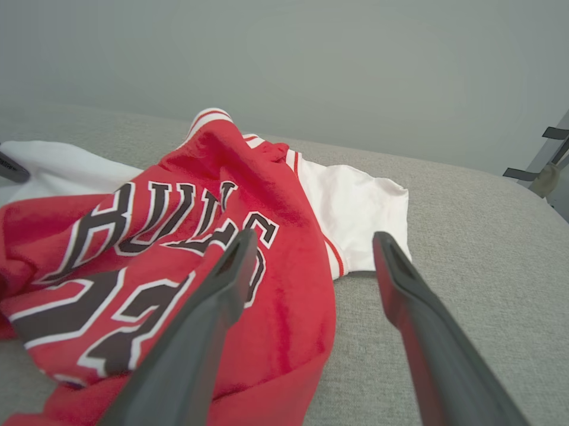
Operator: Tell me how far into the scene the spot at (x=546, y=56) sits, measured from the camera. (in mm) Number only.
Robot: 394
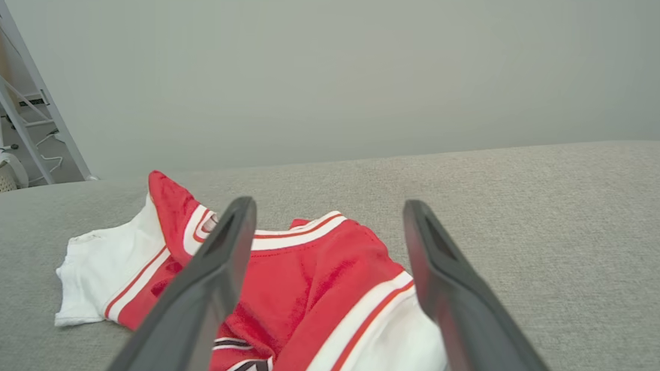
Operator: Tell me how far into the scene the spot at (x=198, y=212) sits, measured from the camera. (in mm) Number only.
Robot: 298
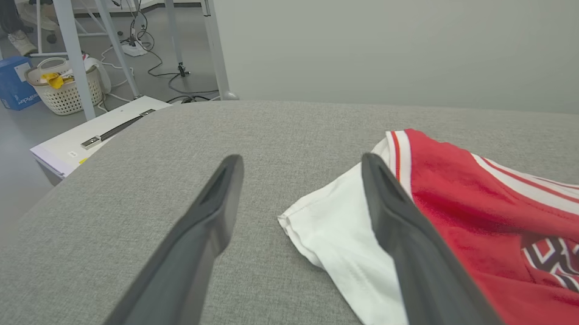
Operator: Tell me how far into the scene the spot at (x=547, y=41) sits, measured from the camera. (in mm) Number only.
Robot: 452
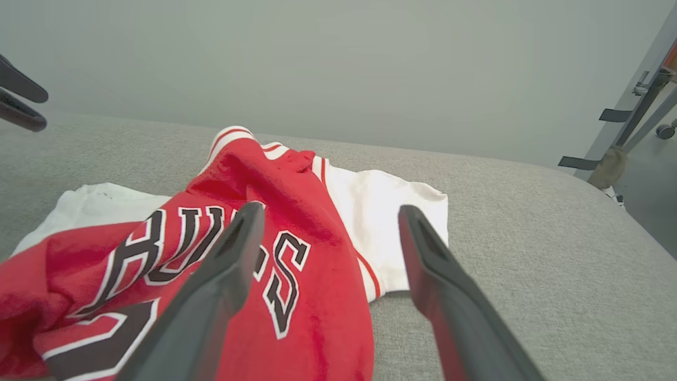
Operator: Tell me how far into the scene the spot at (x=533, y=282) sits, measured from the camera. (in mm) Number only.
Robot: 247
